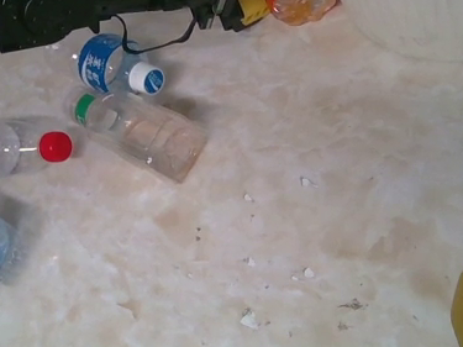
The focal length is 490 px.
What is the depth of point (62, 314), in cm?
44.2
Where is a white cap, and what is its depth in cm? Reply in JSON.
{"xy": [145, 77], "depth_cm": 47.7}
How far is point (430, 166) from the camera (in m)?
0.360
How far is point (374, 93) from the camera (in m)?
0.409
